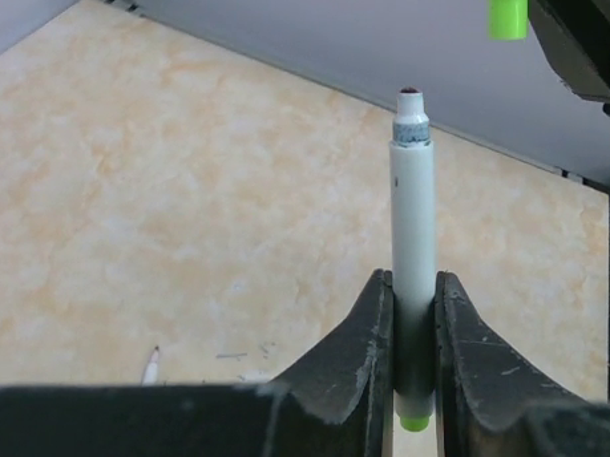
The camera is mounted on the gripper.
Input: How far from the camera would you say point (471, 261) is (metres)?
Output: 0.578
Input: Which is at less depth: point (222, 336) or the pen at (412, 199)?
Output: pen at (412, 199)
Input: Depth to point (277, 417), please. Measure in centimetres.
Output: 3.9
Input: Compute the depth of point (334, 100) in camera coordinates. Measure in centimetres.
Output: 71.0
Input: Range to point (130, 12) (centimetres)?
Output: 79.4
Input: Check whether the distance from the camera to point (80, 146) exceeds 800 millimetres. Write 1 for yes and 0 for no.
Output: 0
